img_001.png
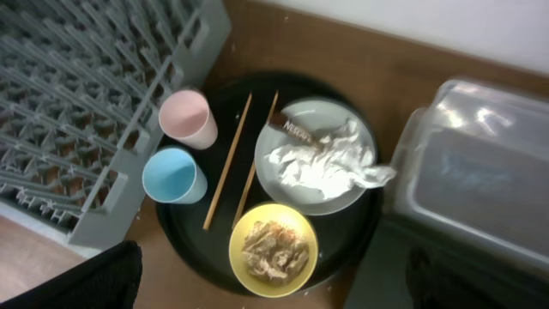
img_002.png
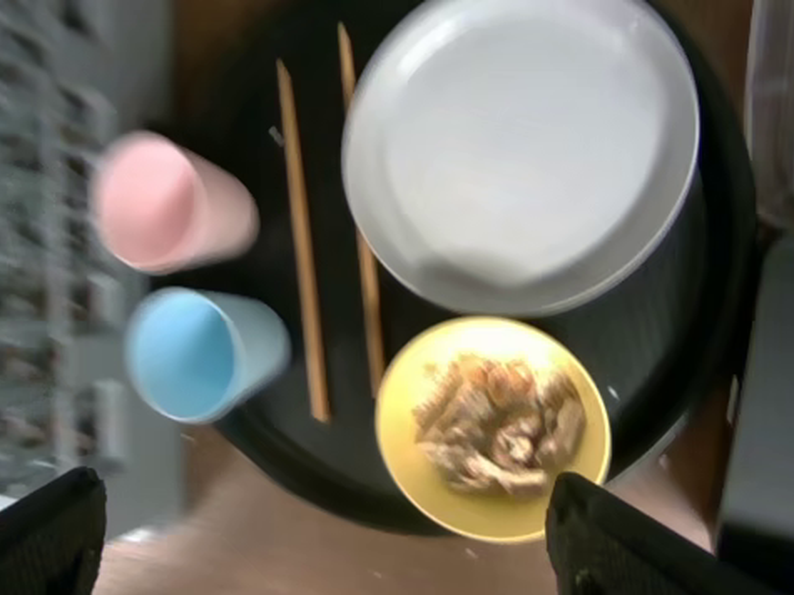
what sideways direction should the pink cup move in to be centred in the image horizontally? right
